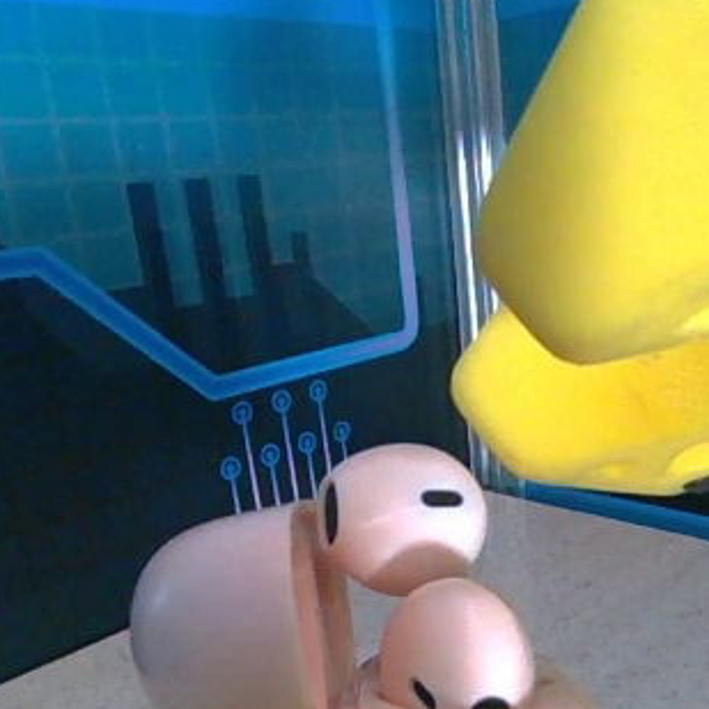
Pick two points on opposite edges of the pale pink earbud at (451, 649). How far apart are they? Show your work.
Real size: about 1.2 cm
Endpoints: (382, 649), (531, 649)
Size in the image = 531 - 382 = 149 px
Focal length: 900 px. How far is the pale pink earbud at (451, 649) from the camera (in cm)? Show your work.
Depth = focal length * real size / size in the image = 900 * 1.2 / 149 = 7.2 cm
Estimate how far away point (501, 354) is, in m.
0.097
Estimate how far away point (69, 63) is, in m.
0.551
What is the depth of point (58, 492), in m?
0.579
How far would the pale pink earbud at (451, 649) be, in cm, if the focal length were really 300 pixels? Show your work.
Depth = focal length * real size / size in the image = 300 * 1.2 / 149 = 2.4 cm
